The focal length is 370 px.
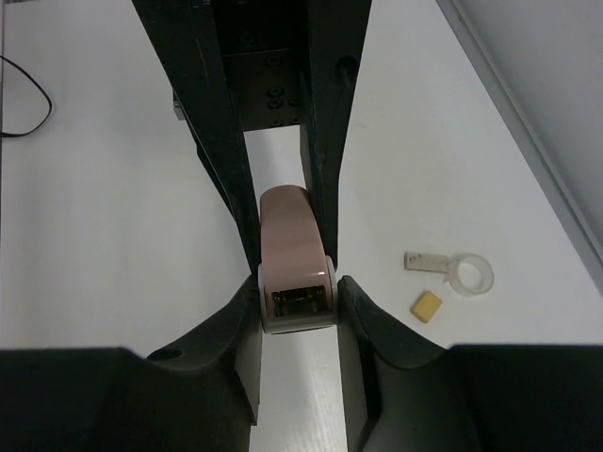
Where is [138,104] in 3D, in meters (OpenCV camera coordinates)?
(-0.235, -0.174, 0.517)

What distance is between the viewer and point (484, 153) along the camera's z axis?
52.4cm

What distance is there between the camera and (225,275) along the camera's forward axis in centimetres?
43.5

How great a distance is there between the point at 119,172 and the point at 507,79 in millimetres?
617

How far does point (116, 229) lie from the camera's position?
44.8 centimetres

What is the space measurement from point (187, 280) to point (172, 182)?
133mm

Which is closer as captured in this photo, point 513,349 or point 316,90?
point 513,349

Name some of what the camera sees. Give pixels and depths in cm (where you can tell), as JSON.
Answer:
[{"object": "small tan block", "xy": [427, 305], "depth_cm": 42.7}, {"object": "clear ring", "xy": [471, 274]}]

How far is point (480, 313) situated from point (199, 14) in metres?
0.440

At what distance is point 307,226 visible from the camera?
0.463ft

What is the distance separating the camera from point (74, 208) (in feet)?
1.492

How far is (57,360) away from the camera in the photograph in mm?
34

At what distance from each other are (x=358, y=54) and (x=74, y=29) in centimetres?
63.0

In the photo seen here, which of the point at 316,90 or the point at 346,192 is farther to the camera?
the point at 346,192

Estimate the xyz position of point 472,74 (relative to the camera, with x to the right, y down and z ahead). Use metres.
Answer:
(0.263, -0.243, 0.581)

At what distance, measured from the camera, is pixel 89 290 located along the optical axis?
16.50 inches

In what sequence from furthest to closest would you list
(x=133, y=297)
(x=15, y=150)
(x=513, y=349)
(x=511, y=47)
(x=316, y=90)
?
(x=511, y=47)
(x=15, y=150)
(x=133, y=297)
(x=316, y=90)
(x=513, y=349)

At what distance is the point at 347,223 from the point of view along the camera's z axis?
47.0 cm
